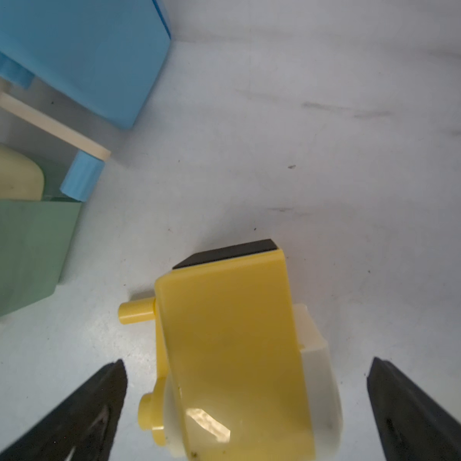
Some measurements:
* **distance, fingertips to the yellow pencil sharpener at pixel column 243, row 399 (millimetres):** 7
